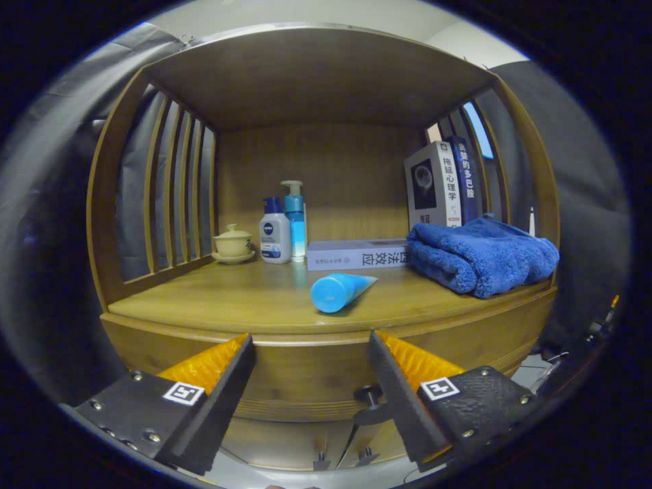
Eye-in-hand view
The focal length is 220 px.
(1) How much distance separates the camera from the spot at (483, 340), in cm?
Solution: 14.7cm
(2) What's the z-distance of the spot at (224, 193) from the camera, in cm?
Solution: 47.6cm
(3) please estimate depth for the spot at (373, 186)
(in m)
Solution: 0.496m
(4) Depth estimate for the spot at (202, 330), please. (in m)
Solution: 0.138m
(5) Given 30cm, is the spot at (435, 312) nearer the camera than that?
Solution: Yes
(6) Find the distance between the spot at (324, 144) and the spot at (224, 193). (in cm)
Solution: 27.3cm
